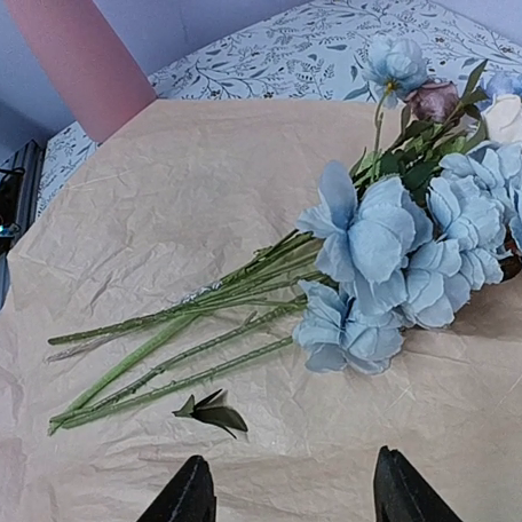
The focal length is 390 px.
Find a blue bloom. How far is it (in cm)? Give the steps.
Location: (370, 235)
Edge pixels: (339, 282), (396, 176)
Span in the image = √((396 - 339)² + (282 - 176)²) = 120 px
Real span ≈ 6.3 cm
Distance from the camera = focal length × real span / span in the image = 390 × 6.3 / 120 = 20.5 cm
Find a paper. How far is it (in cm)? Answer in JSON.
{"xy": [202, 182], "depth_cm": 38.2}
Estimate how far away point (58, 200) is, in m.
0.385
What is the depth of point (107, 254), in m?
0.352
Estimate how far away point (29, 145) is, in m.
0.632
